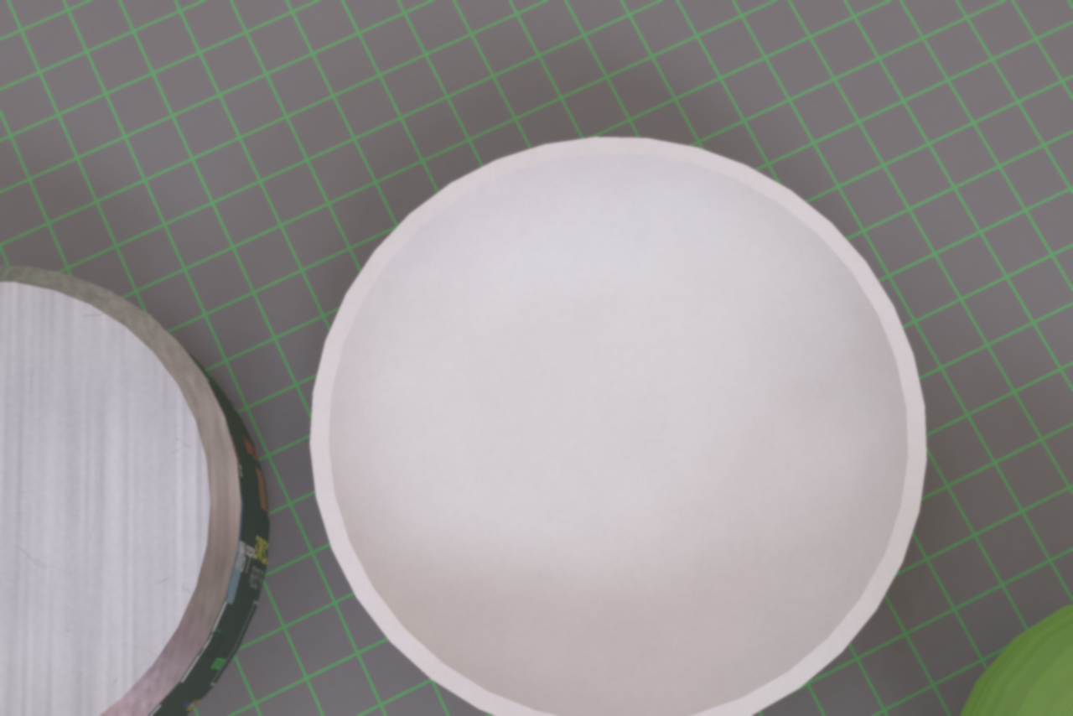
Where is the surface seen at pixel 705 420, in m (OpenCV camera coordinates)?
(0.031, 0.011, 0.270)

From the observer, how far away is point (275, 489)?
0.890ft

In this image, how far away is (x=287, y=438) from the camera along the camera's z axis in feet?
0.90

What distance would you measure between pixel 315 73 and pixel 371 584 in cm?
10.6

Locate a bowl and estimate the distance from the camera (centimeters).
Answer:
[618,435], 26.9 centimeters

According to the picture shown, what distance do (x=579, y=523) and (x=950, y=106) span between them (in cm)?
10.9

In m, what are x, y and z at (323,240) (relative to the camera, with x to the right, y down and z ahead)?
(-0.040, -0.022, 0.282)

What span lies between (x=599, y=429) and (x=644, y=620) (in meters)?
0.04

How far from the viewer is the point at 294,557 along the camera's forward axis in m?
0.27

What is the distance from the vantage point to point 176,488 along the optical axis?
0.24m

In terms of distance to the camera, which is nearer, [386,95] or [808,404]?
[808,404]

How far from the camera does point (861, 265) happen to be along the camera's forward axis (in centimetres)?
25.2

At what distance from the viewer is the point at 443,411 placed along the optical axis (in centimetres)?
26.9

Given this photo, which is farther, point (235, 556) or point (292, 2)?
point (292, 2)

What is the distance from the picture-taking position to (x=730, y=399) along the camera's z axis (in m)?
0.27

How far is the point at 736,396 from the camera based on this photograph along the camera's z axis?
0.27m

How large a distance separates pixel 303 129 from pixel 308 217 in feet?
0.06

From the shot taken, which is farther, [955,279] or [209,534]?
[955,279]
